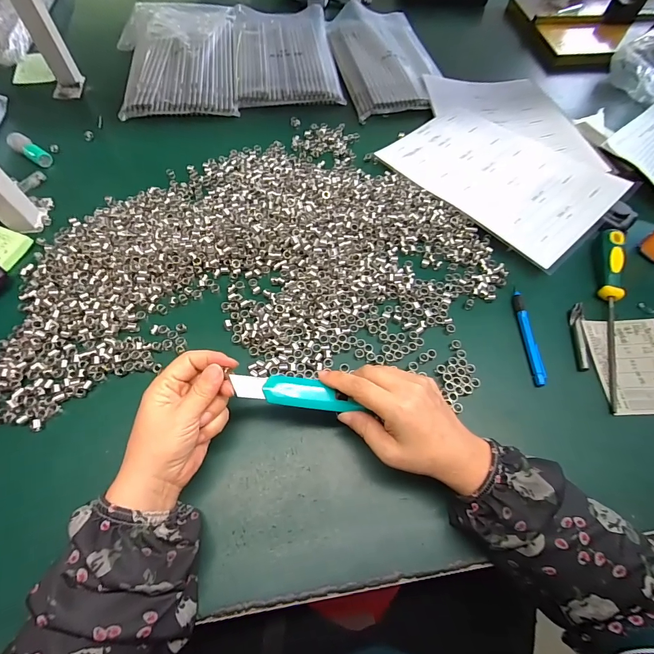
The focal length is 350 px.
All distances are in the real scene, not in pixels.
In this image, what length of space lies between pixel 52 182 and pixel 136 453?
0.466m

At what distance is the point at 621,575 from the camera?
0.798ft

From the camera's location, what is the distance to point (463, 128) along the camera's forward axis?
1.894 feet

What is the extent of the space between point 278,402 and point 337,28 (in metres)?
0.809

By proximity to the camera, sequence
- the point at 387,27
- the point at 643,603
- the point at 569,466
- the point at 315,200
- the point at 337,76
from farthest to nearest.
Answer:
the point at 387,27
the point at 337,76
the point at 315,200
the point at 569,466
the point at 643,603

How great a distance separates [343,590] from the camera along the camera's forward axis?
285 mm

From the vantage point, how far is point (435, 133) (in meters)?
0.570

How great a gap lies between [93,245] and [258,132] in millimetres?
324

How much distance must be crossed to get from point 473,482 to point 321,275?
0.864ft

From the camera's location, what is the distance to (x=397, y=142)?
560 mm

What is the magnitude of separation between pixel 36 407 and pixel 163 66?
60.4 cm

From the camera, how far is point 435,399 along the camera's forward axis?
291 mm

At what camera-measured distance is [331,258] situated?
16.92 inches

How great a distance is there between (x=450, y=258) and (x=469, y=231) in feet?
0.184

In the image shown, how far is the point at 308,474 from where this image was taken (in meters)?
0.327

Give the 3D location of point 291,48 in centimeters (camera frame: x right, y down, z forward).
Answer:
(-6.7, -52.9, 67.3)

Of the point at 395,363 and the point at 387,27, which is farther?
the point at 387,27

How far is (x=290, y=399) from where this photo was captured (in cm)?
29.6

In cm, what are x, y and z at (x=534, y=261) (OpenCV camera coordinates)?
(25.8, -8.1, 43.3)

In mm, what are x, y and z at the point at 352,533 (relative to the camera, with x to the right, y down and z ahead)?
(23, 180, 306)

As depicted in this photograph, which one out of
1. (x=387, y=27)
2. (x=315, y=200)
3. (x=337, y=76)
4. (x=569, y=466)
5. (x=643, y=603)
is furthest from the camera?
(x=387, y=27)

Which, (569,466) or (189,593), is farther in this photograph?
(569,466)

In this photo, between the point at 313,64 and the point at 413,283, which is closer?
the point at 413,283
